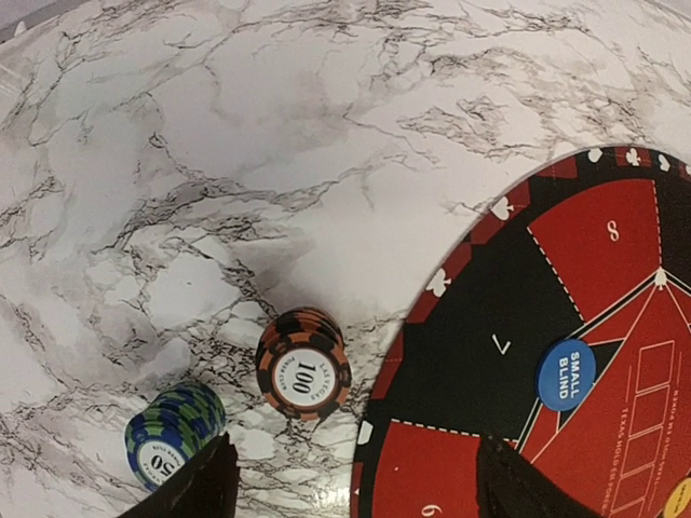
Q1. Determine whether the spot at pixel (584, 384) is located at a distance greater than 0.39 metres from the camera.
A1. no

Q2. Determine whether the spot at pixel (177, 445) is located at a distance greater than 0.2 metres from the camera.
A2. no

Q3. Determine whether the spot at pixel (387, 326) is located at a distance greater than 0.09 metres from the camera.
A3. yes

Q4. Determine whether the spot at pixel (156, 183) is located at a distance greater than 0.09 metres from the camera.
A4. yes

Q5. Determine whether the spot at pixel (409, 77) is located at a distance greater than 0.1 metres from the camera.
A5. yes

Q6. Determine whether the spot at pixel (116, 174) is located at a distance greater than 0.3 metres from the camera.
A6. no

